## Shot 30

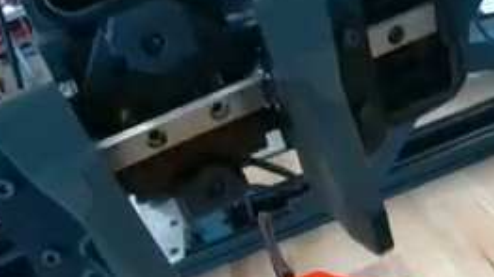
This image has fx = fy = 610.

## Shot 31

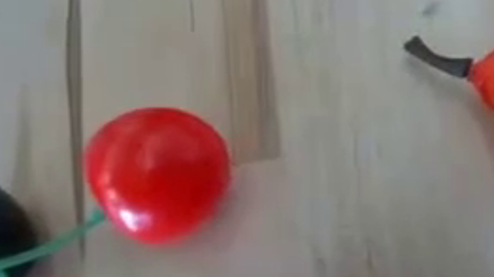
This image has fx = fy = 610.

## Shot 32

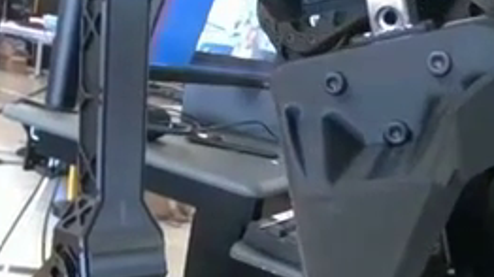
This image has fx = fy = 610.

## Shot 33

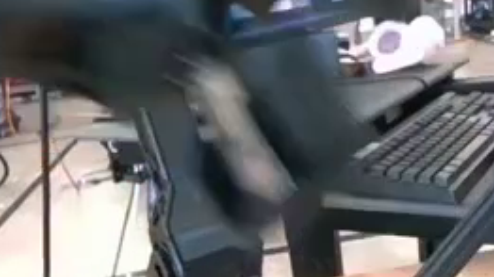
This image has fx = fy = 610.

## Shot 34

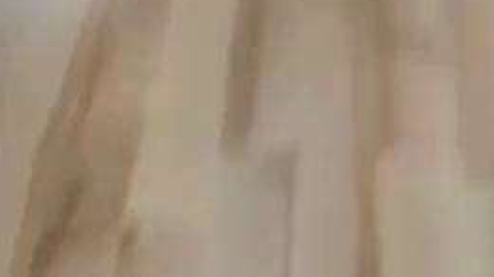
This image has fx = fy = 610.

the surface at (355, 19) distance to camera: 395 mm
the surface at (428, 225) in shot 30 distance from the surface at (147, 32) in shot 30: 349 mm
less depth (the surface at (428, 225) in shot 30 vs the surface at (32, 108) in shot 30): the surface at (32, 108) in shot 30
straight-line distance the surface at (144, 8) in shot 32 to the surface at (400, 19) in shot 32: 336 mm
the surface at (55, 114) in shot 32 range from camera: 950 mm
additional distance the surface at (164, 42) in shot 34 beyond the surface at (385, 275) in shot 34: 122 mm
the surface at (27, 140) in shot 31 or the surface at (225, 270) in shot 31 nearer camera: the surface at (225, 270) in shot 31
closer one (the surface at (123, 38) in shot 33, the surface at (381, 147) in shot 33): the surface at (123, 38) in shot 33
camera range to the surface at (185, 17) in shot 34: 416 mm
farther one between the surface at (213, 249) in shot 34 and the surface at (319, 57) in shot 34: the surface at (319, 57) in shot 34
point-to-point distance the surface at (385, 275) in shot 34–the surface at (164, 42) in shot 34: 210 mm
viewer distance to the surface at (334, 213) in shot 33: 750 mm
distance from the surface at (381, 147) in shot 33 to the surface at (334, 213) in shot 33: 109 mm
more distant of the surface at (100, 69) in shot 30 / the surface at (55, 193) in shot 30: the surface at (100, 69) in shot 30
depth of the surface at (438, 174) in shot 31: 113 mm
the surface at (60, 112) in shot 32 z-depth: 962 mm
